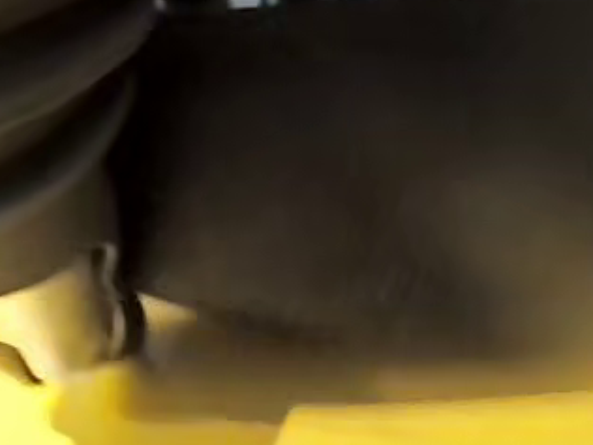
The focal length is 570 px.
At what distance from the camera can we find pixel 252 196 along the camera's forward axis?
96mm

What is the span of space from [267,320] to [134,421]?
33mm

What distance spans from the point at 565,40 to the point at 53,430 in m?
0.115

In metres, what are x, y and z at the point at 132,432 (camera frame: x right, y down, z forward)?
(-0.030, 0.039, 0.105)

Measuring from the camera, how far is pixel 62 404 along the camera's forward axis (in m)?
0.115

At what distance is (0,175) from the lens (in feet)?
0.209

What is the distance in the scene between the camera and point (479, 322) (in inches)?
3.94

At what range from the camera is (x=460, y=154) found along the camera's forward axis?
0.096 m

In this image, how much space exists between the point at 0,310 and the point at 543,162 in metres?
0.087

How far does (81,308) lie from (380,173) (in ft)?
0.173

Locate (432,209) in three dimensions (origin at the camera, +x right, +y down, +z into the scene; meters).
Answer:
(0.022, -0.002, 0.097)

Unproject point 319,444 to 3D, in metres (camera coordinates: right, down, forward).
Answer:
(0.003, 0.034, 0.094)

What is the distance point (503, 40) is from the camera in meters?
0.092

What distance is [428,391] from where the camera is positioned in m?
0.101

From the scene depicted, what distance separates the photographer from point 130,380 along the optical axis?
10.8cm

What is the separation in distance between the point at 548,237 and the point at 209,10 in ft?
0.215

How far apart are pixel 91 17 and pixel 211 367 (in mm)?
67

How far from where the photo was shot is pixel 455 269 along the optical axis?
0.326 ft
